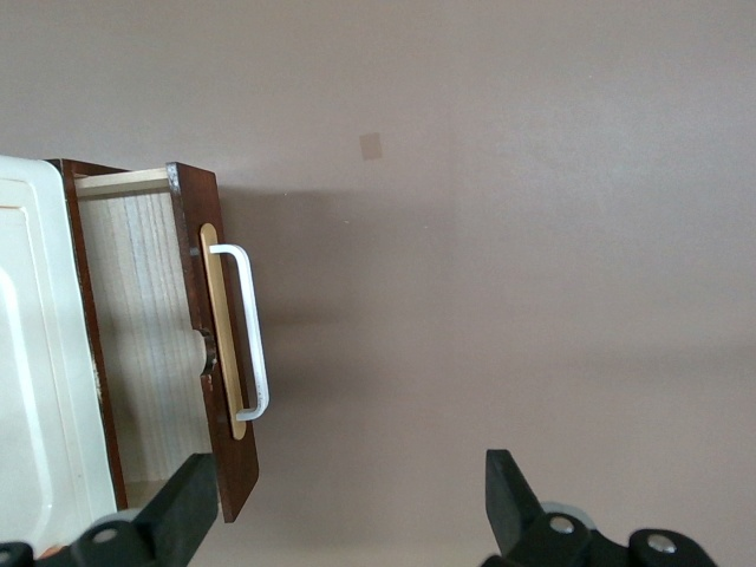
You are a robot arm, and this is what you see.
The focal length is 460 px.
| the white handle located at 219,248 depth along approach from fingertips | 247 millimeters |
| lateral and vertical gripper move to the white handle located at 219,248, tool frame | left 128 millimeters; up 48 millimeters |
